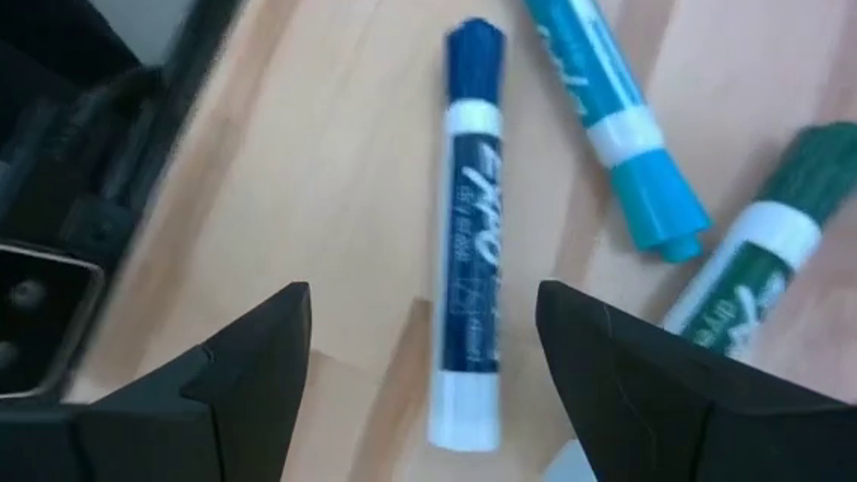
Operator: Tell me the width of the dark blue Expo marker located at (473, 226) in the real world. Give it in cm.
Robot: 1.6 cm
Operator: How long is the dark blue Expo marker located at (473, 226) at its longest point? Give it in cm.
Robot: 11.8 cm
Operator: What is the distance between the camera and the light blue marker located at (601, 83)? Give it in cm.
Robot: 13.2 cm
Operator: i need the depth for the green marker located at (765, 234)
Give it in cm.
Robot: 11.7 cm
